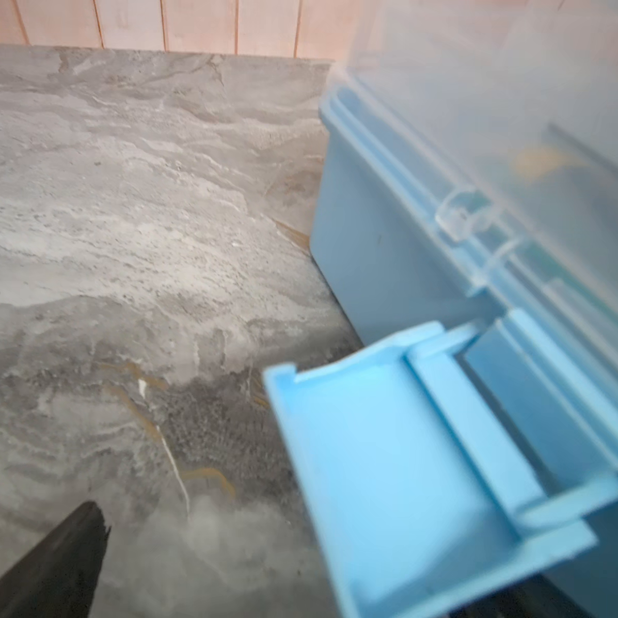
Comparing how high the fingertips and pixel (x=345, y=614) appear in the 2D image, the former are higher.
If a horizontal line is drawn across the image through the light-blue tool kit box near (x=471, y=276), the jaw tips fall below it.
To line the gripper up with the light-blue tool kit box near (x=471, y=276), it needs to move 5.4 centimeters to the right.
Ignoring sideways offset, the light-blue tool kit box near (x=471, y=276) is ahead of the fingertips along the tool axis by 2.3 centimeters.
